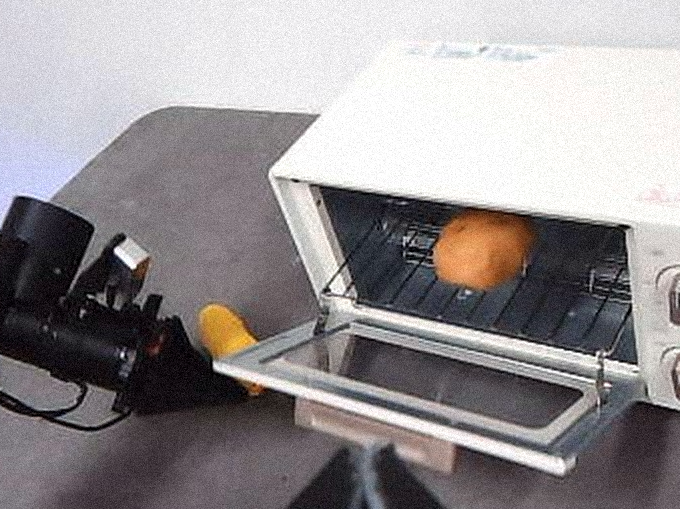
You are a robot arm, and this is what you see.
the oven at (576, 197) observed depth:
58.8 cm.
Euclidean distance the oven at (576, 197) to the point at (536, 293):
12.6 cm.
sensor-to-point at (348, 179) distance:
67.7 cm.
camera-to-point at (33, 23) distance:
130.3 cm.
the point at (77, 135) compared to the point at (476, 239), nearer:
The point at (476, 239).
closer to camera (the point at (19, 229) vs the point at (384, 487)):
The point at (384, 487).
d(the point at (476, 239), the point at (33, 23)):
88.9 cm.
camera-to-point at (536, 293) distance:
69.3 cm.
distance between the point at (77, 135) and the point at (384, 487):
141.2 cm.
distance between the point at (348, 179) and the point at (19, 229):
25.0 cm.
